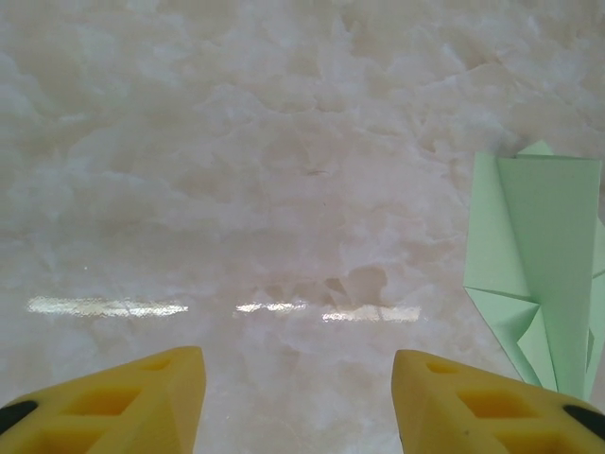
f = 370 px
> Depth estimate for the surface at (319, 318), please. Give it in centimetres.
21.8 cm
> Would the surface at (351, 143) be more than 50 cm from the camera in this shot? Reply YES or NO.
NO
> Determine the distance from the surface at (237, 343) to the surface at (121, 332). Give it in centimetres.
6.1 cm
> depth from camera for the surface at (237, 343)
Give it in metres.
0.206 m
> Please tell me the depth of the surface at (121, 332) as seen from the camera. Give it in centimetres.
19.3 cm
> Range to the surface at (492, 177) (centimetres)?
26.0 cm
